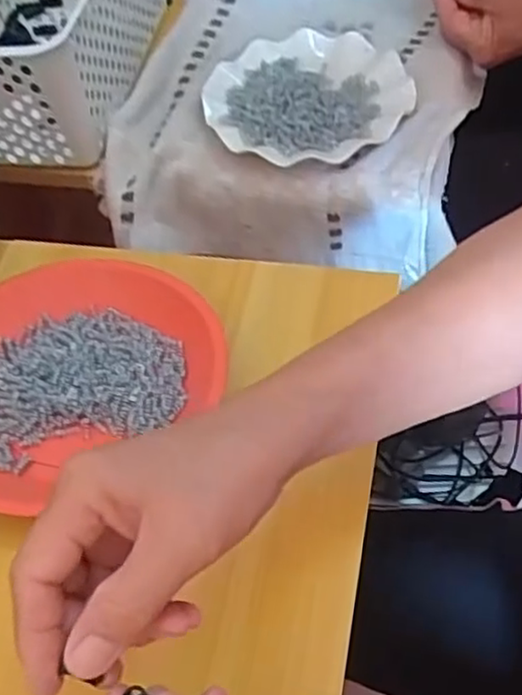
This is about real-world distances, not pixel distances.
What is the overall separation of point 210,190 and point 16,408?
284 mm

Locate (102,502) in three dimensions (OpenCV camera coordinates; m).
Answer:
(-0.059, 0.060, 0.253)

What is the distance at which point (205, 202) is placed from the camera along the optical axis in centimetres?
65.4

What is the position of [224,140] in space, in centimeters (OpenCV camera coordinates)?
(-2.8, -17.3, 66.5)

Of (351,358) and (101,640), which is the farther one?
(351,358)

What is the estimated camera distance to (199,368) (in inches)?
17.87

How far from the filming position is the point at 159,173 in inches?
25.92

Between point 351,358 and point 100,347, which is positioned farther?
point 100,347

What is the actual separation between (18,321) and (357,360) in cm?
29.1

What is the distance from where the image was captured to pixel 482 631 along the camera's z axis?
451 millimetres

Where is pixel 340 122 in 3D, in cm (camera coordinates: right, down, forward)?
(7.3, -18.5, 64.2)

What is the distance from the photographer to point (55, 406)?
0.449 m

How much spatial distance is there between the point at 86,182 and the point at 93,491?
48.8cm

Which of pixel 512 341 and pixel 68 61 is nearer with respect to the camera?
pixel 512 341

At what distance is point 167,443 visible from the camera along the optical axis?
26.6 centimetres

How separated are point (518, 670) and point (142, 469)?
1.130 ft

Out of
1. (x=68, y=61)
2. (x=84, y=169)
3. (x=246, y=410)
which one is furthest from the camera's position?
(x=84, y=169)

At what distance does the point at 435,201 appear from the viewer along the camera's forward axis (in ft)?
1.998

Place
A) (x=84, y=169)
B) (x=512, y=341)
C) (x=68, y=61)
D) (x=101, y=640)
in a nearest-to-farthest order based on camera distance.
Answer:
(x=101, y=640) < (x=512, y=341) < (x=68, y=61) < (x=84, y=169)

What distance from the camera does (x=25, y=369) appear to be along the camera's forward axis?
471 millimetres

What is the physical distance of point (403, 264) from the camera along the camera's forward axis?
2.096 ft

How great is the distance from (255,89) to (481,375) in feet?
1.392

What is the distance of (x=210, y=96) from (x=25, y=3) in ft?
1.025
